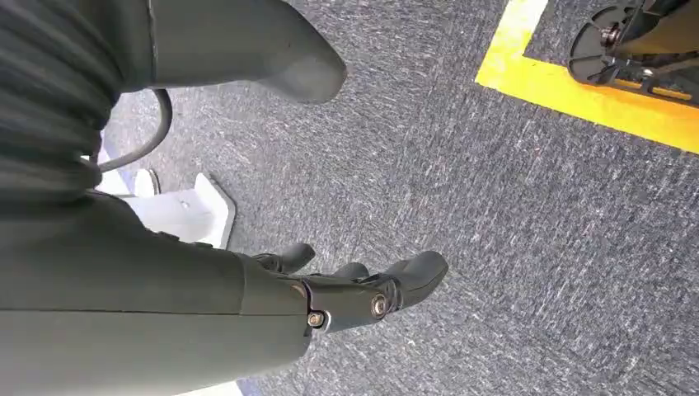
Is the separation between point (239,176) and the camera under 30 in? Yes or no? no
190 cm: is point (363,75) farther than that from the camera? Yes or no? no
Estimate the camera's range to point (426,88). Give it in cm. roughly 66.6 cm
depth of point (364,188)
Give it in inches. roughly 30.6 in
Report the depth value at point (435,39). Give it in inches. roughly 25.6 in
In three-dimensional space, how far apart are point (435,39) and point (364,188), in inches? roughly 12.7 in
